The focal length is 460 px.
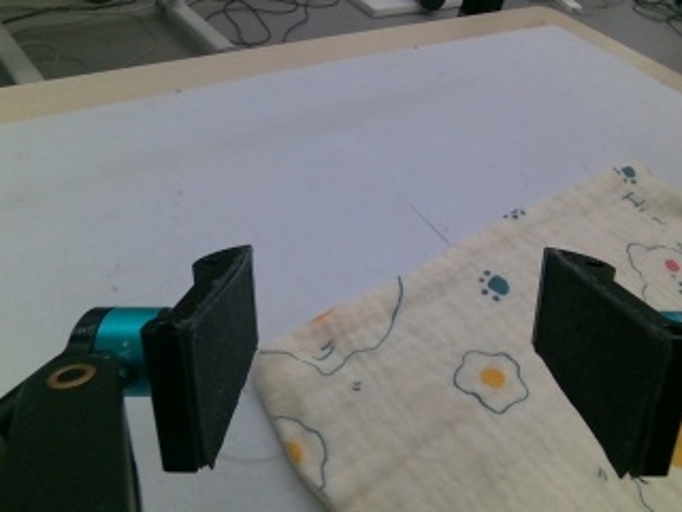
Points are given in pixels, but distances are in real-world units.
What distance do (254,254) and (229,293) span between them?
13.1 cm

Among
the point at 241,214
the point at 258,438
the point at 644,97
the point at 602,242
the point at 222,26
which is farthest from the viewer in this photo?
the point at 222,26

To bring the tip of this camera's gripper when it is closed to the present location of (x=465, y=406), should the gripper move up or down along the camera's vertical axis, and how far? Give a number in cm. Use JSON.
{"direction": "down", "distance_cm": 5.1}

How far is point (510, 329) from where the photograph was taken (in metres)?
0.21

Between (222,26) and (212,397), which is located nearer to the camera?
(212,397)

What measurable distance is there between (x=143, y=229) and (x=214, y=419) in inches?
6.38

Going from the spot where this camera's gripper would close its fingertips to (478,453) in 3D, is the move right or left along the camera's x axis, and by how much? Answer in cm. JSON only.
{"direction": "right", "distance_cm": 3.8}

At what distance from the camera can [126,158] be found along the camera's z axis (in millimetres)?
248

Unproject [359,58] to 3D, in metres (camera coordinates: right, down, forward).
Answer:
(0.014, -0.155, 0.362)

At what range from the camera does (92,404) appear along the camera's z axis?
0.198 feet

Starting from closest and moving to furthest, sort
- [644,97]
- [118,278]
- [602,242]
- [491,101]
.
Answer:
[118,278] < [602,242] < [491,101] < [644,97]

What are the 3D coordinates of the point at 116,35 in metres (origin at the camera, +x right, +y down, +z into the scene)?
(-0.792, -0.778, 1.639)

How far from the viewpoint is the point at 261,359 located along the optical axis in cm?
18.1

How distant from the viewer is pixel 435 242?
237mm

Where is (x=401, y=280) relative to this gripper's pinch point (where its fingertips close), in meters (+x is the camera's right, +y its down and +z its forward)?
(0.016, 0.004, 0.104)

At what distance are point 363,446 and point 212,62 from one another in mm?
293

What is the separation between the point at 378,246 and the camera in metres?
0.23

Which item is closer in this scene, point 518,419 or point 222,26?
point 518,419

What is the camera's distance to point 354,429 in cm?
16.8

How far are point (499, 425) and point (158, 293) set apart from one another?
0.483 ft

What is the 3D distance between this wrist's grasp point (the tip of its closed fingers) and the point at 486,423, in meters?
0.10

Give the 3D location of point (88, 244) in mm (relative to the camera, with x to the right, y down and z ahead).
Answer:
(-112, -5, 207)

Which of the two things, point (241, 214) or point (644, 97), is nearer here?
point (241, 214)

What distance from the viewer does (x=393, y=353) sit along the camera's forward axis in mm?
191

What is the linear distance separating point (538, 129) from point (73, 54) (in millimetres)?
1663

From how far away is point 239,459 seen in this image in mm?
156

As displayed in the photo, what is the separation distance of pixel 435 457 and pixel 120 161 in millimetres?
210
